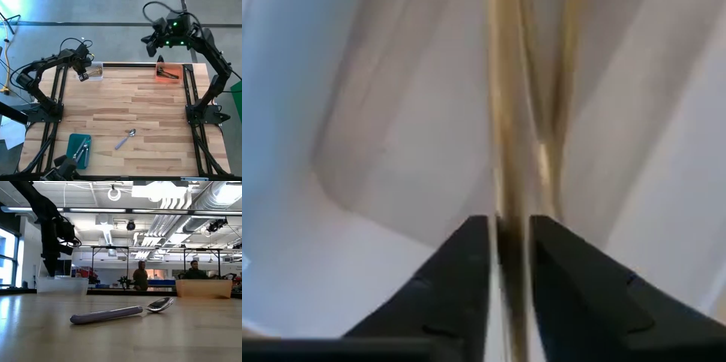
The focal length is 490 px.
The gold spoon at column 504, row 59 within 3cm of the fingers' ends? Nope
